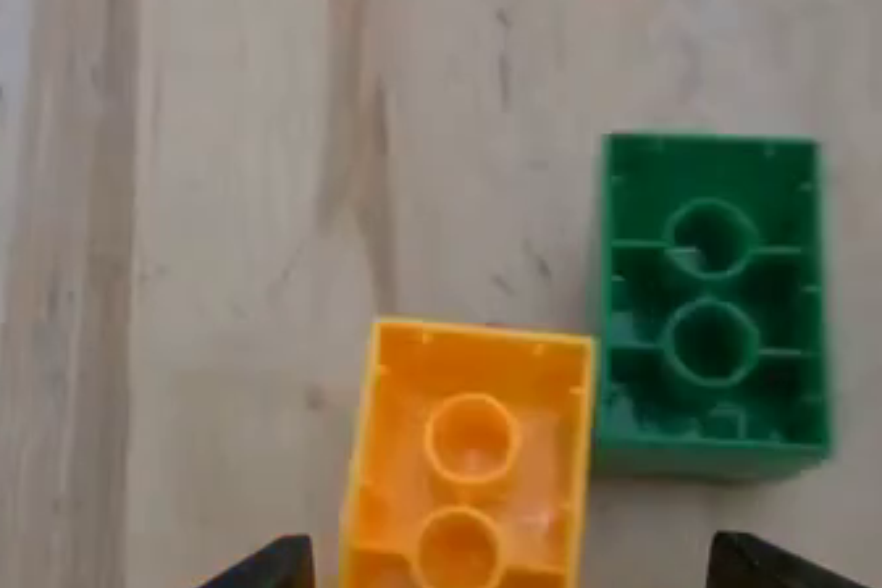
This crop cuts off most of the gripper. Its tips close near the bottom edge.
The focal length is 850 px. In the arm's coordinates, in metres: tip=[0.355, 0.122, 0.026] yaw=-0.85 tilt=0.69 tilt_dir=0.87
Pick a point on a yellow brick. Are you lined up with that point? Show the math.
Yellow brick: at (463, 563)
Spot straight below the gripper: (505, 569)
Offset right in the picture ≈ -0.005 m
Offset up in the picture ≈ 0.000 m
Picture right, in the arm's axes = (cos(yaw), sin(yaw)) = (cos(-0.85), sin(-0.85)) = (0.660, -0.751)
Picture up, in the arm's axes = (-sin(yaw), cos(yaw)) = (0.751, 0.660)
Move = offset right × picture right + offset up × picture up = -0.005 × (0.660, -0.751) + 0.000 × (0.751, 0.660) = (-0.003, 0.004) m
New position = tip + move = (0.355, 0.122) + (-0.003, 0.004) = (0.352, 0.126) m
Distance to move = √((-0.003)² + 0.004²) = 0.005 m
Lined up (within 0.02 m)? 0.005 < 0.02, so yes
